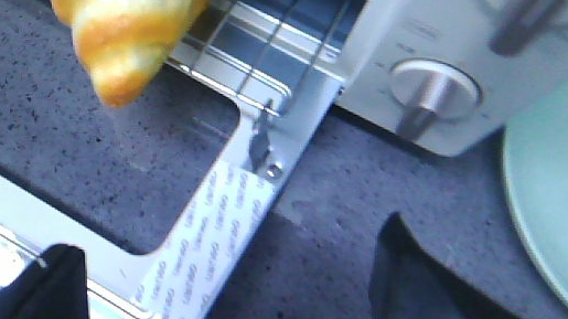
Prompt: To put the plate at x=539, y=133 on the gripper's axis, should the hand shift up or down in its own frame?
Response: Down.

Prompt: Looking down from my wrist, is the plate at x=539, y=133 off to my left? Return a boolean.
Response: False

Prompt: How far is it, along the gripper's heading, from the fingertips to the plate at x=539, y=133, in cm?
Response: 17.8 cm.

